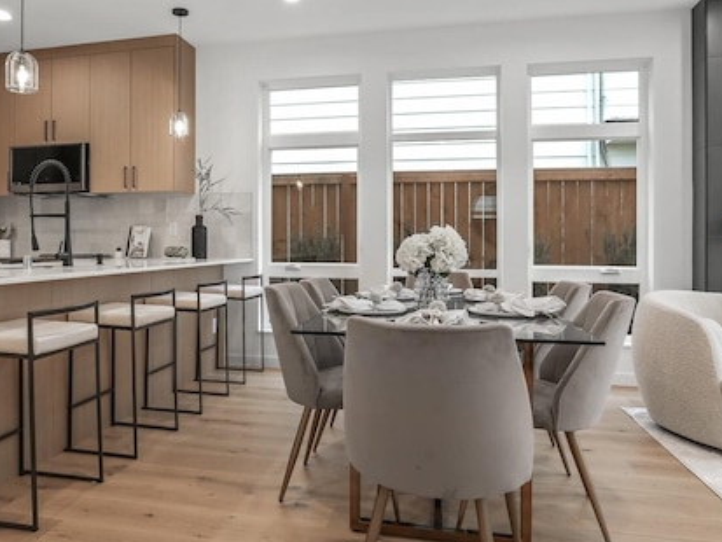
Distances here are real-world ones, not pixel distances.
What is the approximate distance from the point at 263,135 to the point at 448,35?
1697 millimetres

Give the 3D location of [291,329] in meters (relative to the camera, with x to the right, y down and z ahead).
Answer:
(-0.27, 0.22, 2.23)

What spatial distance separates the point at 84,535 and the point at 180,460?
2.52 ft

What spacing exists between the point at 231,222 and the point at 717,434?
3.64 meters

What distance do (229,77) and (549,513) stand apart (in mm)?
4062

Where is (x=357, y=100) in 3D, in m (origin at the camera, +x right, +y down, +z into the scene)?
(-0.04, -1.40, 4.84)

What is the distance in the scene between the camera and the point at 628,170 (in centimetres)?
463

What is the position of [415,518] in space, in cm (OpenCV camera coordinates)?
(21, 98, 233)

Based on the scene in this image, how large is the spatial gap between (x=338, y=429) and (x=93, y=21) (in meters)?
3.46

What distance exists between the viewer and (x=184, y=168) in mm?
4779

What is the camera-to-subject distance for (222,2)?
402 cm

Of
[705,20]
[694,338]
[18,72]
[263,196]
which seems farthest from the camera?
[263,196]

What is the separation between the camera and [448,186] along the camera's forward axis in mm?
4820

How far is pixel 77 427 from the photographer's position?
119 inches

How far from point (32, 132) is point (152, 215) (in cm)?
125

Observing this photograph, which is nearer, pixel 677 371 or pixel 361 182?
pixel 677 371

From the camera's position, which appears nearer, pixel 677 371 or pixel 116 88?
pixel 677 371

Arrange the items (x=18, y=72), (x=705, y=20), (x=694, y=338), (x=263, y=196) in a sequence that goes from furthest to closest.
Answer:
1. (x=263, y=196)
2. (x=705, y=20)
3. (x=694, y=338)
4. (x=18, y=72)

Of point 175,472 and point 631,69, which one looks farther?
point 631,69

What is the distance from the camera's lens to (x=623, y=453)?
3128 millimetres

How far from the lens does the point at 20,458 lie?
263cm

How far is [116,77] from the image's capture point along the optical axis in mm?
4681

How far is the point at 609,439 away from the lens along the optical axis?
3.34 metres
